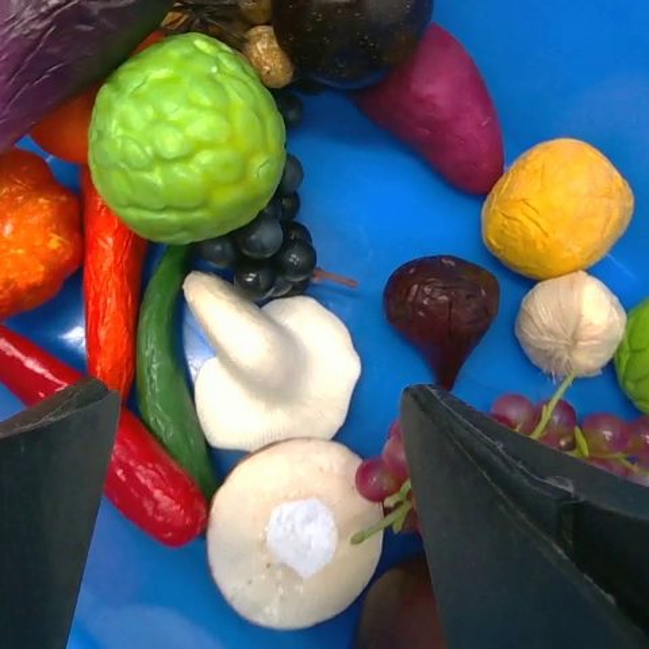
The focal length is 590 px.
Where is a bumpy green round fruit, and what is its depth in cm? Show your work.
Position in the image: (188, 131)
Opposite edges: (128, 61), (241, 225)
Size in pixels = √((241 − 128)² + (225 − 61)²) = 199 px
True size ≈ 6.5 cm
Distance = focal length × true size / size in pixels = 590 × 6.5 / 199 = 19.3 cm
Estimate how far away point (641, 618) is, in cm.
5.9
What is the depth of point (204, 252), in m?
0.241
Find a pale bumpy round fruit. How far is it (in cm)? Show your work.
Position in the image: (559, 202)
Opposite edges: (508, 170), (604, 253)
Size in pixels = √((604 − 508)² + (253 − 170)²) = 127 px
True size ≈ 5.5 cm
Distance = focal length × true size / size in pixels = 590 × 5.5 / 127 = 25.6 cm
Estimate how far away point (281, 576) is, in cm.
23.5
